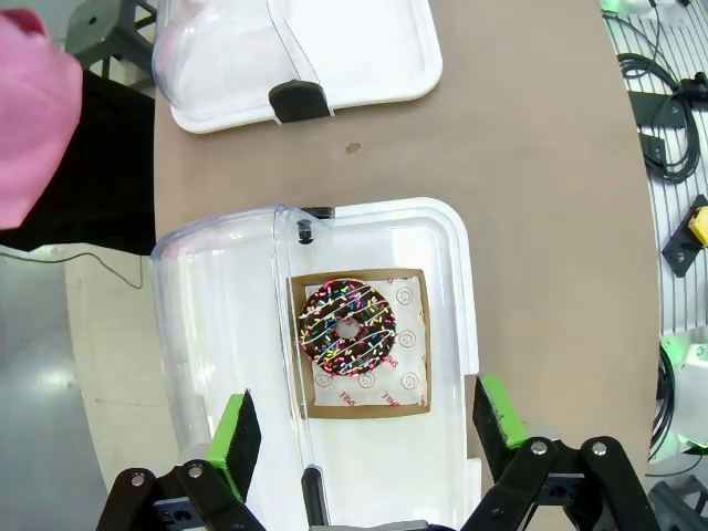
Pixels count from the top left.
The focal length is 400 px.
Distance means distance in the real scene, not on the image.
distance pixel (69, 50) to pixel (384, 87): 1.327 metres
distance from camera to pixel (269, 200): 0.420 metres
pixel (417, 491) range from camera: 0.400 metres
